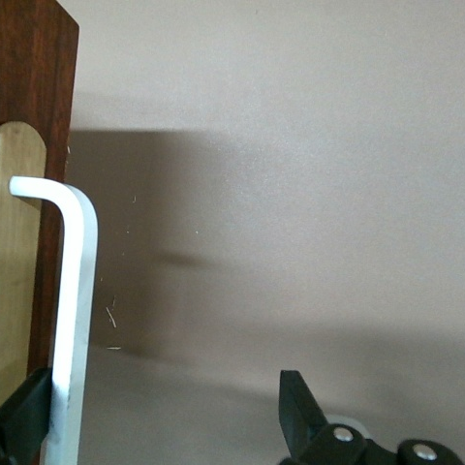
lateral correction for the white handle located at (76, 207):
Left 3.3 centimetres
the white handle located at (76, 207) distance from lens:
14.0 centimetres
the white handle located at (76, 207) vertical alignment error from the gripper axis, hand camera:
Up 7.5 centimetres
